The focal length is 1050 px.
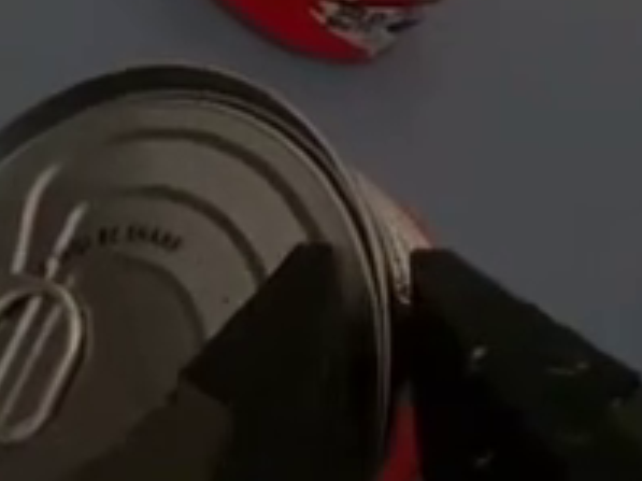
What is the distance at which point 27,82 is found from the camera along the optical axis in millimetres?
203

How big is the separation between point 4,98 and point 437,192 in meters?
0.11

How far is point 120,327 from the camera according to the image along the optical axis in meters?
0.12

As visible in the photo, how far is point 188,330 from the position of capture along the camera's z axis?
119mm

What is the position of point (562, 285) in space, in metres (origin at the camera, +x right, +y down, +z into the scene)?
(0.061, 0.011, 0.272)

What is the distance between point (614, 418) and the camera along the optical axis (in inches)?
2.83

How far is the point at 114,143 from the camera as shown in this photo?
127 mm

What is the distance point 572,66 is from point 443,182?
0.09 m

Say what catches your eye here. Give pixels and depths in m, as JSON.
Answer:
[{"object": "pull-tab lid", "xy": [40, 340], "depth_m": 0.126}]

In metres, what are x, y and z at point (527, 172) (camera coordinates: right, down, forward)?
(0.056, -0.019, 0.285)

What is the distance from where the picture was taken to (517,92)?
300 mm

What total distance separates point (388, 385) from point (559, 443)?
3.6 centimetres

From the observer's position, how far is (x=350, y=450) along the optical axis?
0.298 feet

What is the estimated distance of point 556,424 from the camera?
0.07m
